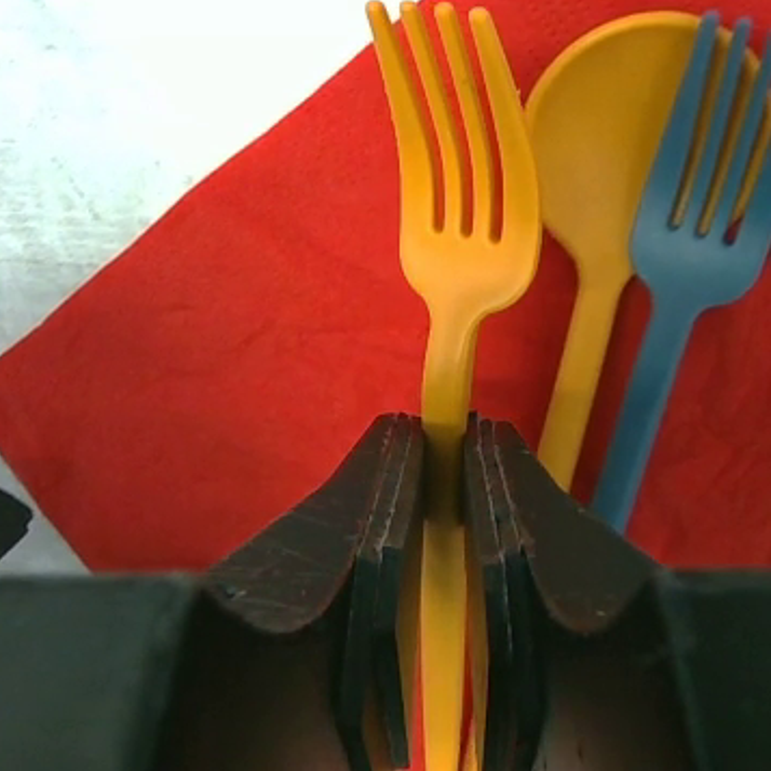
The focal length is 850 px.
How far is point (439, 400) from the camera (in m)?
0.133
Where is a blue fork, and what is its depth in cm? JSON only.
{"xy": [698, 262], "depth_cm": 14.4}
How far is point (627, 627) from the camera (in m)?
0.038
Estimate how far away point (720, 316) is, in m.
0.152
